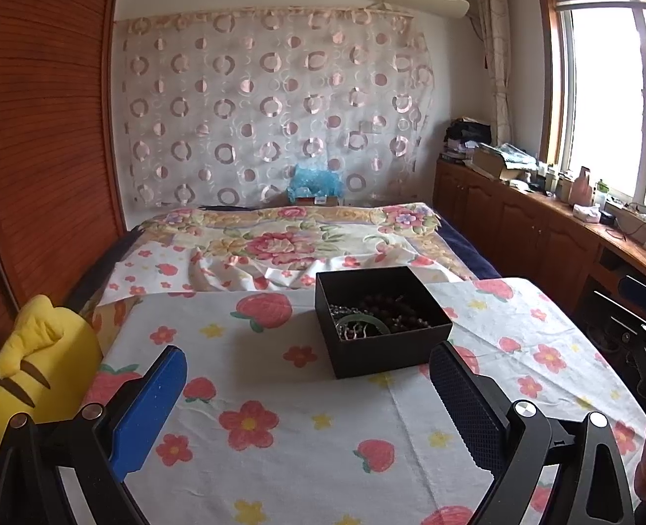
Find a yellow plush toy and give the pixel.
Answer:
(38, 370)

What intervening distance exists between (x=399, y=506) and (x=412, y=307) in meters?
0.252

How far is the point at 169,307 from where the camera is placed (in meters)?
0.391

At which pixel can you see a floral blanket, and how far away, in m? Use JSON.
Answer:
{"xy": [290, 242], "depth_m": 1.242}

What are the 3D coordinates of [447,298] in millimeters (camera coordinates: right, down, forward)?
(191, 55, 438)

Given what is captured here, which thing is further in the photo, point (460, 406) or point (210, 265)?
point (210, 265)

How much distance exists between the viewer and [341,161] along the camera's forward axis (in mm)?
2130

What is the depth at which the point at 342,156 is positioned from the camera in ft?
6.943

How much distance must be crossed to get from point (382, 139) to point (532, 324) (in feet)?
6.423

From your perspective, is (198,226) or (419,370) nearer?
(419,370)

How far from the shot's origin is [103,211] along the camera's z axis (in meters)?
0.984

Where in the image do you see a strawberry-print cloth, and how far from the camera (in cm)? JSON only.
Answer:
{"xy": [290, 424], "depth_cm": 25.2}

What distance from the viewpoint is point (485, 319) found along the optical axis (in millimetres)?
392

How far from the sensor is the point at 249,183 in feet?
6.829

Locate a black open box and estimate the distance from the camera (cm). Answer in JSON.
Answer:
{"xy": [378, 320], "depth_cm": 35.5}

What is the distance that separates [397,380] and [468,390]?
244 mm

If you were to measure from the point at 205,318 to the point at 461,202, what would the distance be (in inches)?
79.74

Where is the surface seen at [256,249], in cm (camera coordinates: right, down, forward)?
(-26.2, -5.1, 117.1)

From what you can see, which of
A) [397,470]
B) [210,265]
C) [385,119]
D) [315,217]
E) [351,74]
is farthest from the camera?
[385,119]

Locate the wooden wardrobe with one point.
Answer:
(14,123)

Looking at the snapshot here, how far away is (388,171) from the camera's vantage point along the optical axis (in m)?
2.177

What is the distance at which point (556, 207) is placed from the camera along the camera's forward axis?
3.884 ft

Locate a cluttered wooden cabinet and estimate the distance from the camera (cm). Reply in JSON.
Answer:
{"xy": [556, 222], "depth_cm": 115.4}
